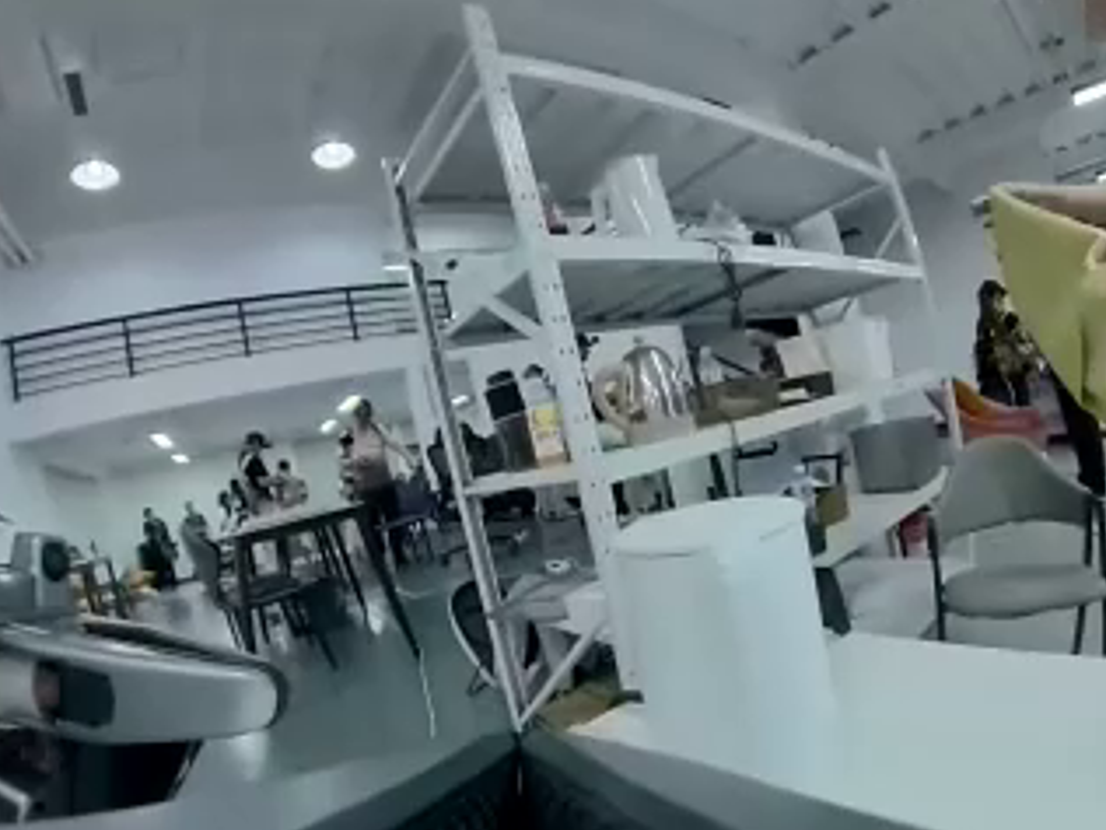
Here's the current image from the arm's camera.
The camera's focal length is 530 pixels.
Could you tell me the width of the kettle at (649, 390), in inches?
around 7.6 inches
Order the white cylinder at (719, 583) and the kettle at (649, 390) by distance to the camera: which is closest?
the white cylinder
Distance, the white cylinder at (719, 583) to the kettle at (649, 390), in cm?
around 86.8 centimetres
